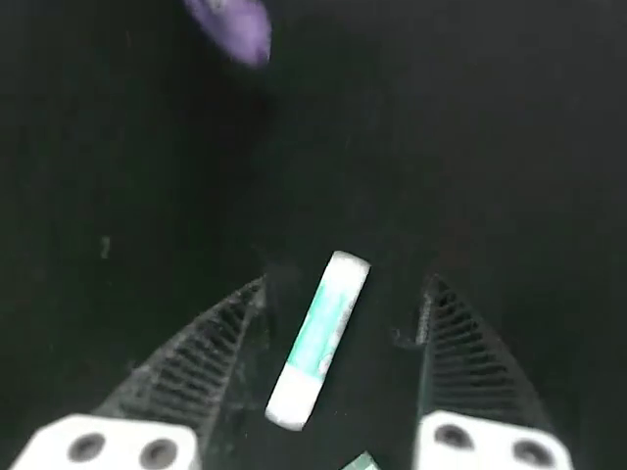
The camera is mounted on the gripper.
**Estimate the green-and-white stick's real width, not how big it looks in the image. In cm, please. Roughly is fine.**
2 centimeters

